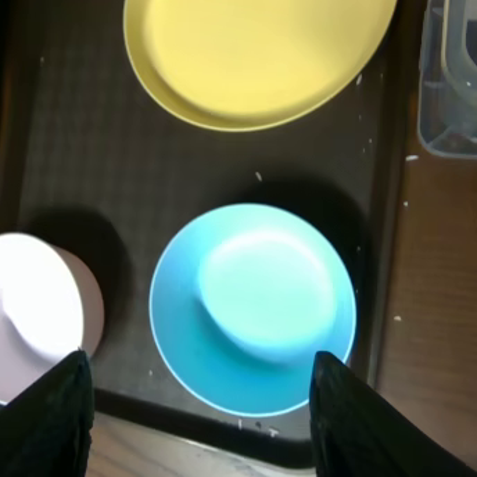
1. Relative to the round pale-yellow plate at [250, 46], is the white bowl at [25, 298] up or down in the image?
down
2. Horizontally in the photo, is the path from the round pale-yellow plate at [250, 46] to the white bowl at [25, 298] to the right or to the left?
left
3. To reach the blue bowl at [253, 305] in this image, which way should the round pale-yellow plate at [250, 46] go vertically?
down
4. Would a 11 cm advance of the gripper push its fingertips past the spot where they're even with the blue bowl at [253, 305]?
nope
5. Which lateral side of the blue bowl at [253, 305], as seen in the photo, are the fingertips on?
left
